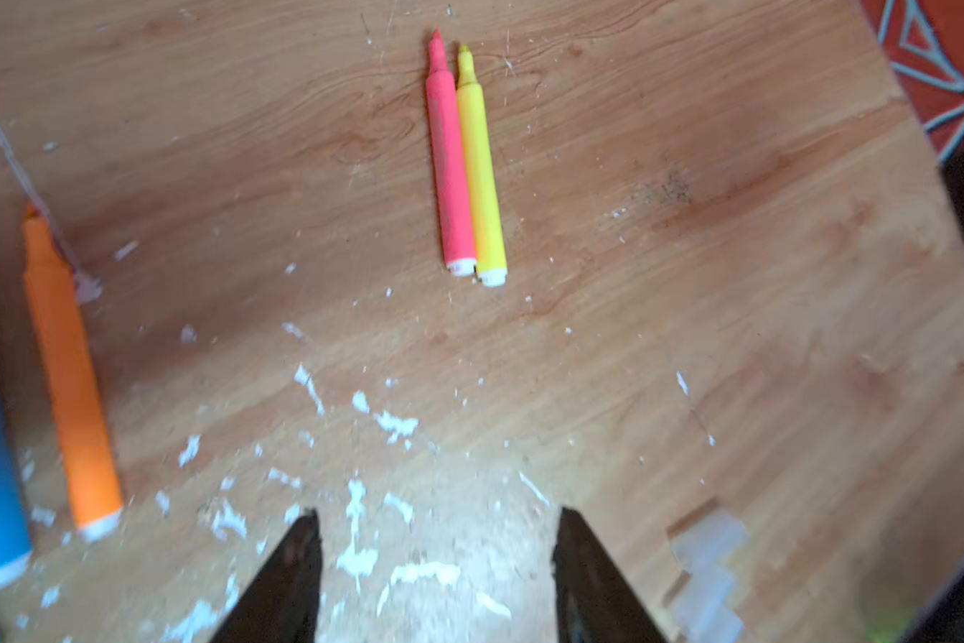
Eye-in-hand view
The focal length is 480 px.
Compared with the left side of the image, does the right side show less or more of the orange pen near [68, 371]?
less
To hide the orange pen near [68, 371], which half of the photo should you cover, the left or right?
left
